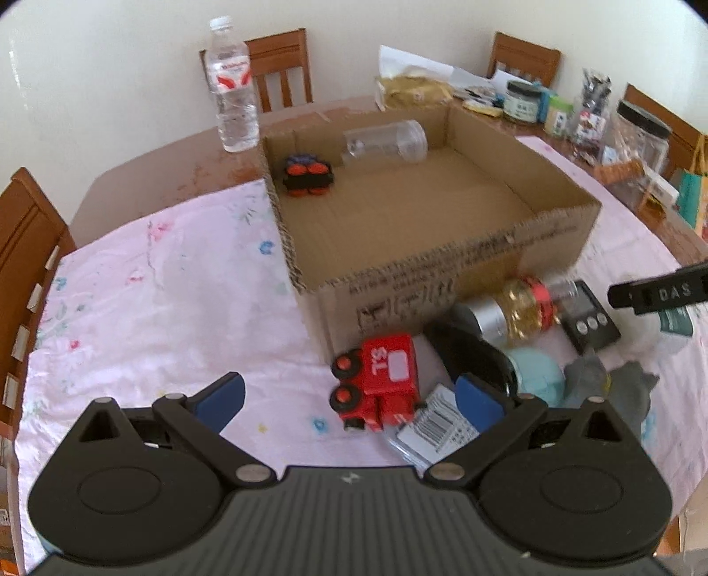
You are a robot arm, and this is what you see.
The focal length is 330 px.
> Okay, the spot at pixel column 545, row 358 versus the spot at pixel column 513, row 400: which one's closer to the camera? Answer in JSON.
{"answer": "spot at pixel column 513, row 400"}
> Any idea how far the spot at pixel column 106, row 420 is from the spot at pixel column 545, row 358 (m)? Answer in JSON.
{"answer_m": 0.233}
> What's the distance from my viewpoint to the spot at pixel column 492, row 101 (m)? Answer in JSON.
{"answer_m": 0.547}
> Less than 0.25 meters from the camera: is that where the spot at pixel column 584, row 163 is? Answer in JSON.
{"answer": false}
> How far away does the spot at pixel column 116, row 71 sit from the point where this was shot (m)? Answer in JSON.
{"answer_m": 0.725}
